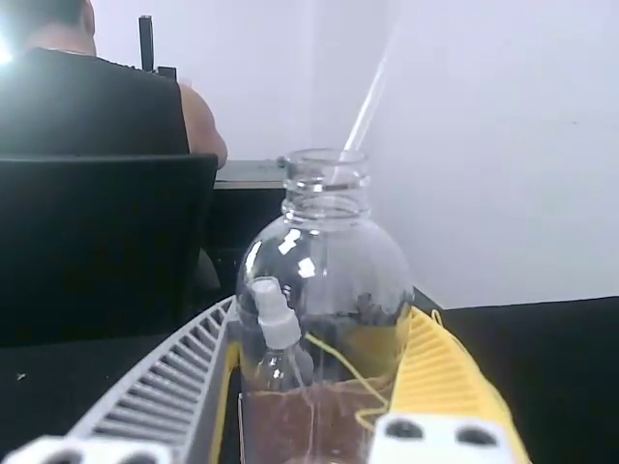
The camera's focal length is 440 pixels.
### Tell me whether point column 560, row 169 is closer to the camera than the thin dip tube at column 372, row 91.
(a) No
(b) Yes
b

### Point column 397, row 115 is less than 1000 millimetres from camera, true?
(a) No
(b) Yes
a

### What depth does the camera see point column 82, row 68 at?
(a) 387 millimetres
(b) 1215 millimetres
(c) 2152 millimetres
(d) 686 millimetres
d

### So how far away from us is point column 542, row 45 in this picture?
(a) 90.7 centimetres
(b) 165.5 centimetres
a

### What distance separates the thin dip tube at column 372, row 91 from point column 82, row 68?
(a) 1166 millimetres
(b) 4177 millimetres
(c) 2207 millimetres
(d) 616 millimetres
a

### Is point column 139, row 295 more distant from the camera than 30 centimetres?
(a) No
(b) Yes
b

